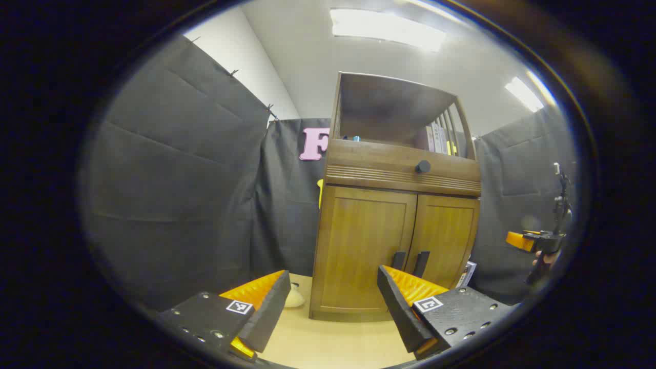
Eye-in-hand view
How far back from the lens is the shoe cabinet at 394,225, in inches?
Somewhere near 16.9 inches.

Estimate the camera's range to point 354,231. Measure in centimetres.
43.5 centimetres from the camera.

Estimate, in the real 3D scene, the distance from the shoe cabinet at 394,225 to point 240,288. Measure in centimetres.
Roughly 43.0 centimetres.

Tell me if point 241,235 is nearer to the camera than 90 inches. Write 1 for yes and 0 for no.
1

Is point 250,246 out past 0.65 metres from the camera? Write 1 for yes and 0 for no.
1

